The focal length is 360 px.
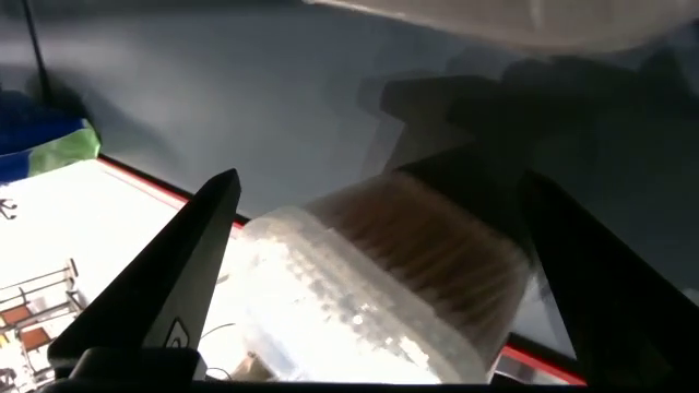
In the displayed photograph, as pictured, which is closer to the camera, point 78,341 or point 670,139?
point 78,341

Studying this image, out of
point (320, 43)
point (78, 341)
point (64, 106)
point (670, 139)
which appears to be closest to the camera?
point (78, 341)

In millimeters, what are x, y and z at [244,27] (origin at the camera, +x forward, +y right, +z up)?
(198, -57, 93)

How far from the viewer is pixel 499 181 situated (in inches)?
5.86

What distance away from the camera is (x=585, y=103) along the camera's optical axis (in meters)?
0.123

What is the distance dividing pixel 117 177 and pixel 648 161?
386 millimetres

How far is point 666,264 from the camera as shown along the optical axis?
0.124 meters

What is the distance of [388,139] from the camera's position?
0.171m

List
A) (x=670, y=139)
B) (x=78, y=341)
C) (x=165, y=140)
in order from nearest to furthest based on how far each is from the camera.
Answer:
(x=78, y=341), (x=670, y=139), (x=165, y=140)

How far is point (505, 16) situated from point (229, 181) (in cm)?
11.2

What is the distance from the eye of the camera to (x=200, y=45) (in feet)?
0.726

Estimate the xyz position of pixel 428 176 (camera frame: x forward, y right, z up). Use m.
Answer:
(0.165, 0.038, 0.009)

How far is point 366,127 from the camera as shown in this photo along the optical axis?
175 mm

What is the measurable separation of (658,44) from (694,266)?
0.243 ft

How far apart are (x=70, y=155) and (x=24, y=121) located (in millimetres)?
55

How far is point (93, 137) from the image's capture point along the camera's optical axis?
0.351 metres

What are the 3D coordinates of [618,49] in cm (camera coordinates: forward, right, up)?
(11.3, 8.6, 4.6)

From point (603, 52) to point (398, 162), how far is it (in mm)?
87

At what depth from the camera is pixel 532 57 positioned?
126mm

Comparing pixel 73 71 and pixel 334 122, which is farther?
pixel 73 71

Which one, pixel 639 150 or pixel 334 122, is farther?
pixel 334 122

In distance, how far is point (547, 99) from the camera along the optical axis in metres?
0.129

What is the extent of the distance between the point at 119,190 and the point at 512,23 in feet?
1.178
